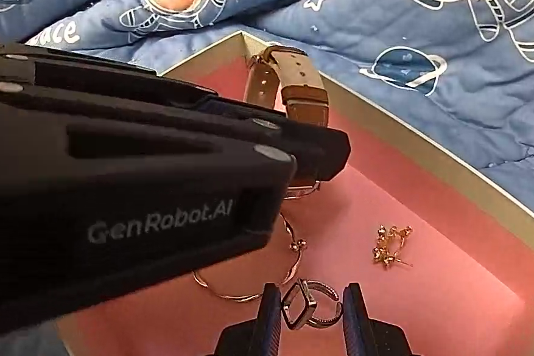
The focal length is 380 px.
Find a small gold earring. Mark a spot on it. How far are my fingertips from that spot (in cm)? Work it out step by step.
Where the fingertips would meet: at (312, 300), depth ≈ 12.9 cm
Small gold earring: at (390, 246), depth ≈ 16.1 cm
Ahead = object depth - fingertip depth = 16.1 - 12.9 = 3.2 cm
Right of the fingertips ≈ 3.4 cm
Down from the fingertips ≈ -1.5 cm
Straight-line distance = √(ahead² + right² + down²) = √(3.2² + 3.4² + (-1.5)²) = 4.9 cm
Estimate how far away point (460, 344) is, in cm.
14.0
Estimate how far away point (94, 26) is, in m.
0.228
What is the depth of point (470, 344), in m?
0.140
